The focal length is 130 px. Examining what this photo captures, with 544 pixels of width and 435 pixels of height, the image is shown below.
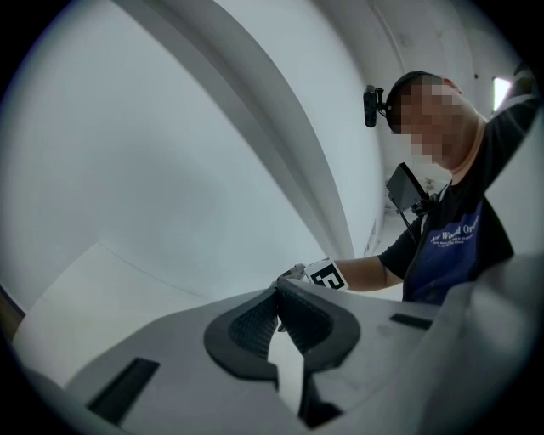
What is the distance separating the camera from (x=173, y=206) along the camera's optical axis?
0.318 metres

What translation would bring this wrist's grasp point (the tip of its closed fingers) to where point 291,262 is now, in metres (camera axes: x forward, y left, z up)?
(0.589, -0.089, -0.203)

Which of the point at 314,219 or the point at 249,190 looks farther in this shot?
the point at 314,219

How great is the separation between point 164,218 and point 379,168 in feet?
6.349

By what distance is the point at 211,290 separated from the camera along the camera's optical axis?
430mm

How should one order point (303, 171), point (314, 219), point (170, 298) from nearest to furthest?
point (170, 298) → point (303, 171) → point (314, 219)

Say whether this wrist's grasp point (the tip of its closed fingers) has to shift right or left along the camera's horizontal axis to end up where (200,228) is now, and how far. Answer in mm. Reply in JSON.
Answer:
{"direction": "left", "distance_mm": 246}

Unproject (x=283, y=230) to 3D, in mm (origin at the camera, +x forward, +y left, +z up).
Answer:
(617, -46, -67)

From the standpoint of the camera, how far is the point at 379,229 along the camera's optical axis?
6.217 feet

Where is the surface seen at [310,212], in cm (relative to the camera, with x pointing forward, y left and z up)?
(73.8, -21.6, 2.4)

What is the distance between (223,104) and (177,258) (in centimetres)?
53.4

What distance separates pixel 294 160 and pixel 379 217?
6.396 feet

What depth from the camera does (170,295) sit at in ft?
1.094

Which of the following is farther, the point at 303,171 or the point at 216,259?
the point at 303,171

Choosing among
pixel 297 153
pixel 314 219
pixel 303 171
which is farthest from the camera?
pixel 314 219

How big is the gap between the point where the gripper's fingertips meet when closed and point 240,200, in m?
0.383

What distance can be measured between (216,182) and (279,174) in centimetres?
26.9

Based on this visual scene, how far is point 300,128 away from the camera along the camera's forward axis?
40.8cm

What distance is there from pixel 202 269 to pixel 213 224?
169mm

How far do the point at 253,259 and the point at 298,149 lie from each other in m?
0.510

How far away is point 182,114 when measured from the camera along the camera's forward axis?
0.888ft

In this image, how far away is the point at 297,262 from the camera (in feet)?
2.438

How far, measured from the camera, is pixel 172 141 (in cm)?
27.9

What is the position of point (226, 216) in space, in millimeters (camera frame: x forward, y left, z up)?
(429, 165, 3)

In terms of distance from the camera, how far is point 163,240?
0.312 m

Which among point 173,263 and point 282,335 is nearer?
point 173,263

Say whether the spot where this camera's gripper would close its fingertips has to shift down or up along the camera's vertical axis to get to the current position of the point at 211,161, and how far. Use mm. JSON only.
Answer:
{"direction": "up", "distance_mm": 230}
